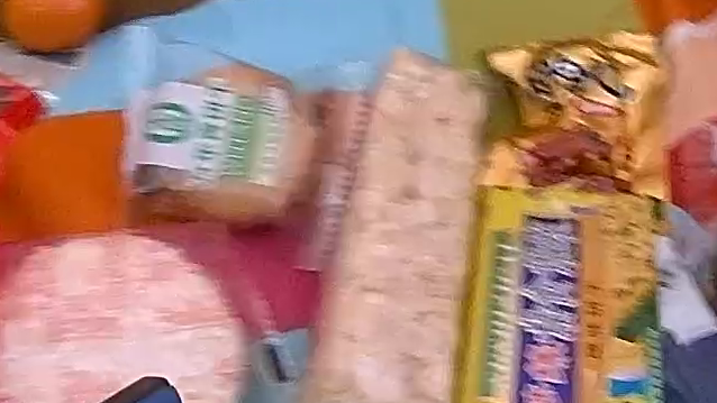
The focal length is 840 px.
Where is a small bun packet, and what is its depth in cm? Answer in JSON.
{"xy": [219, 140], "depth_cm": 23.2}
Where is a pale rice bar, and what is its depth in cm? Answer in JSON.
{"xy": [399, 253], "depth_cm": 21.9}
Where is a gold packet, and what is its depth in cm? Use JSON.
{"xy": [581, 94], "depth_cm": 27.9}
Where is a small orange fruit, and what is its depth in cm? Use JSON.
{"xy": [52, 3], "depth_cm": 25.1}
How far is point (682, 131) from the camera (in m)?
0.292
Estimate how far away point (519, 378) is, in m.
0.202
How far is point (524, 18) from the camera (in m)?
0.299
